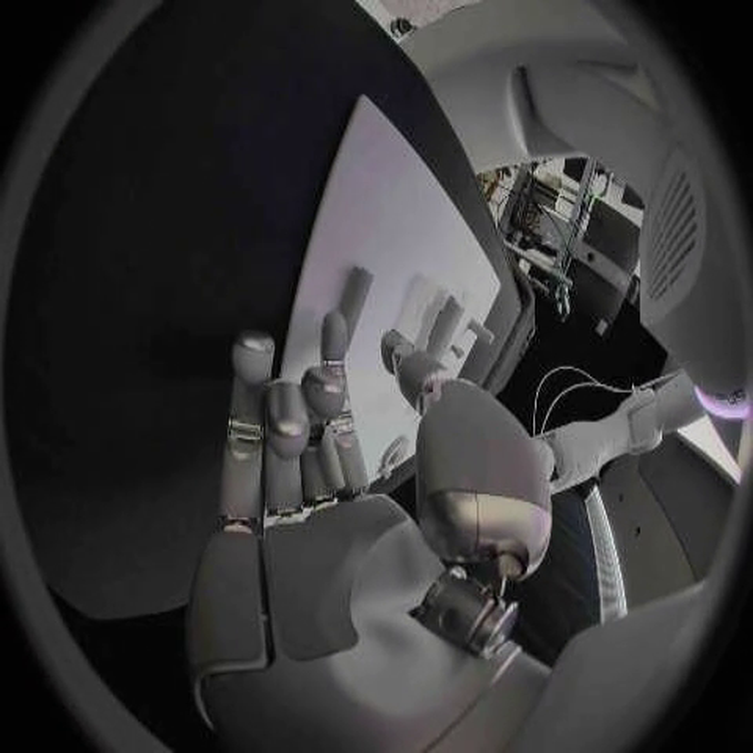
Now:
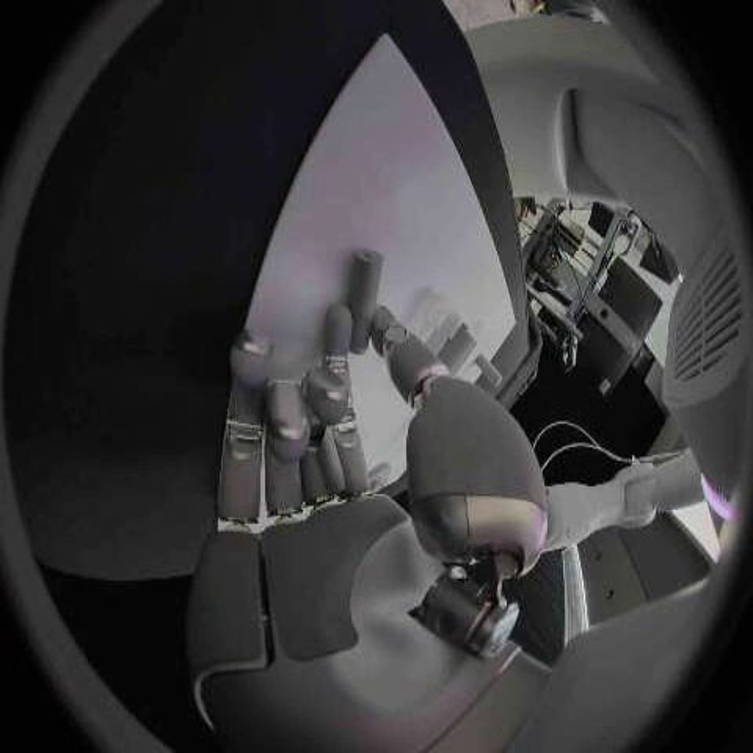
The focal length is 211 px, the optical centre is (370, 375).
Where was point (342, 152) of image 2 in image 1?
[343, 192]
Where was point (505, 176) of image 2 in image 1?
[468, 164]
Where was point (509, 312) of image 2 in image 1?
[492, 278]
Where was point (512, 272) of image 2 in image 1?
[490, 243]
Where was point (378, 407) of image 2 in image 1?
[390, 382]
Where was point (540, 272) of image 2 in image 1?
[523, 230]
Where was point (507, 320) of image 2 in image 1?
[492, 285]
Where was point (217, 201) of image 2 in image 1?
[256, 244]
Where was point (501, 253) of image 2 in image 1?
[475, 230]
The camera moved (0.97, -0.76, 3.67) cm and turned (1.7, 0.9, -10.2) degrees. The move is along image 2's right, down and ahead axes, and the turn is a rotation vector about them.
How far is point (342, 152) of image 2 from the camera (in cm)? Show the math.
Match in image 1: (343, 192)
Lens distortion: too large to triangulate
Depth ≈ 7.0 cm
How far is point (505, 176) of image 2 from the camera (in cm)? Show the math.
Match in image 1: (468, 164)
Lens distortion: too large to triangulate
Depth ≈ 11.8 cm
